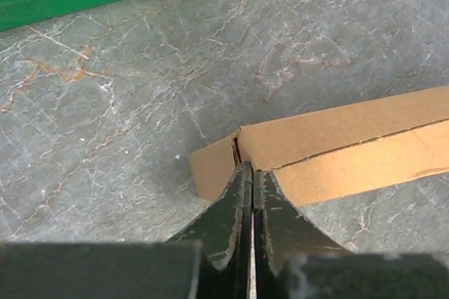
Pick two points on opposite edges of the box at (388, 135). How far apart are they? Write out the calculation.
Real span ≈ 3.6 cm
Edge pixels: (381, 98), (398, 182)
Span in the image = sqrt((398 - 381)^2 + (182 - 98)^2) = 86 px
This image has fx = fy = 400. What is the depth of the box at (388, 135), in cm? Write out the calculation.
Distance = focal length * real span / span in the image = 400 * 3.6 / 86 = 16.7 cm
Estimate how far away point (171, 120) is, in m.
0.283
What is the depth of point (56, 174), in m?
0.254
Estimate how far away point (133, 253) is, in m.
0.034
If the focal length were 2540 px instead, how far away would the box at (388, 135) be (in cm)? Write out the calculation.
Distance = focal length * real span / span in the image = 2540 * 3.6 / 86 = 106.3 cm
